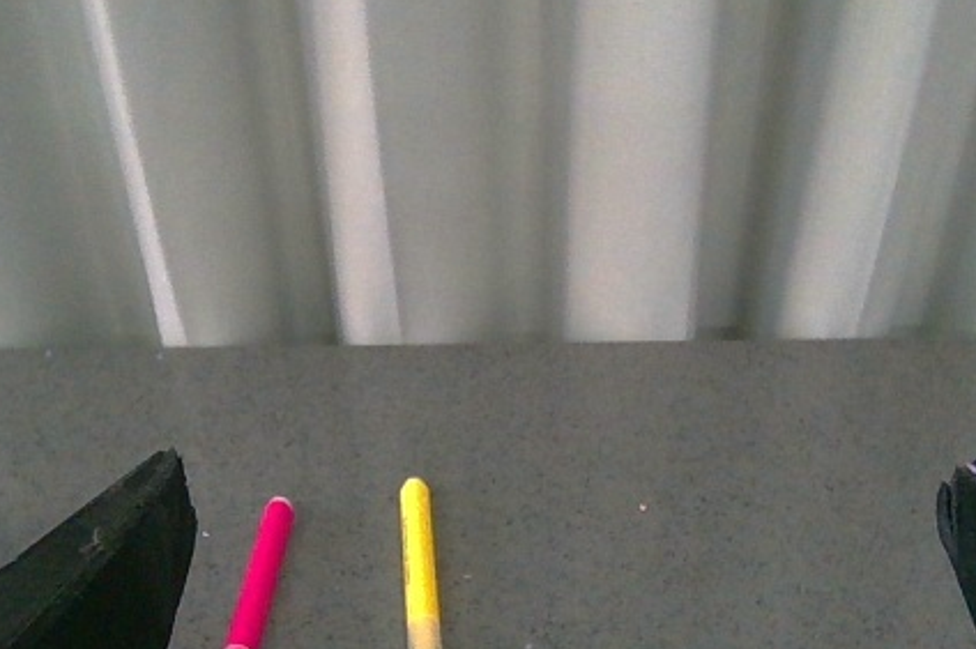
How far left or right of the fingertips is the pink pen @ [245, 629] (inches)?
left 4.7 in
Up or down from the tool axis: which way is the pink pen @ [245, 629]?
down
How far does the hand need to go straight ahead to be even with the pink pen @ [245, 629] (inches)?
~8.3 in
